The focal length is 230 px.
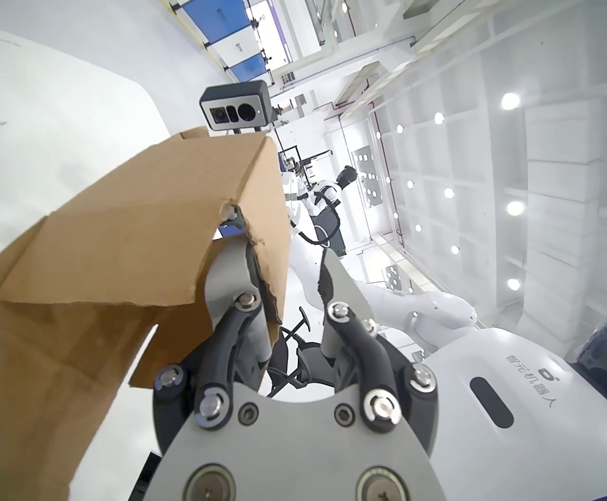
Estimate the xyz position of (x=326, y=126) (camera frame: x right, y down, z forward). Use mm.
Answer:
(888, -3721, 6419)

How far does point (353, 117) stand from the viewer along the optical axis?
21.211 ft

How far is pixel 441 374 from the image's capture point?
0.336 m

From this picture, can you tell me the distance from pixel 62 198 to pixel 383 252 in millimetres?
6872

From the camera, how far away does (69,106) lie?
0.332 metres

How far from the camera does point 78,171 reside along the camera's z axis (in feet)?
1.058

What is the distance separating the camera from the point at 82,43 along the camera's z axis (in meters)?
1.229

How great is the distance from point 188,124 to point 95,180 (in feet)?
8.527

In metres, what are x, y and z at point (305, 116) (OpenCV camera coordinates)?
(0.287, -3.972, 6.349)

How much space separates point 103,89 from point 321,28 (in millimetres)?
6925

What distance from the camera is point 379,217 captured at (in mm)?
6869

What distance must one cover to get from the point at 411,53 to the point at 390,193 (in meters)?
3.322

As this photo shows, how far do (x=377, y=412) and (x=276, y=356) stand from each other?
154.4 centimetres

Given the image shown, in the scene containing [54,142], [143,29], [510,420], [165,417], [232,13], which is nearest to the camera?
[165,417]

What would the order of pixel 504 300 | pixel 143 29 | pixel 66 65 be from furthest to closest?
pixel 504 300 → pixel 143 29 → pixel 66 65

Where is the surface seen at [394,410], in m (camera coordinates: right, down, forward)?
(0.026, 0.040, 0.058)

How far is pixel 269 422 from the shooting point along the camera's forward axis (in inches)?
2.25

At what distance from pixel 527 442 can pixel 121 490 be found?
0.468m

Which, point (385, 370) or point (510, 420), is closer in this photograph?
point (385, 370)

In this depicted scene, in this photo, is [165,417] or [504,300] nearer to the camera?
[165,417]

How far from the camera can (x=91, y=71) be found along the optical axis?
15.41 inches

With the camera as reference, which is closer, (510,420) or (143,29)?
(510,420)

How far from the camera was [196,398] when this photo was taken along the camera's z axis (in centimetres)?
6.0
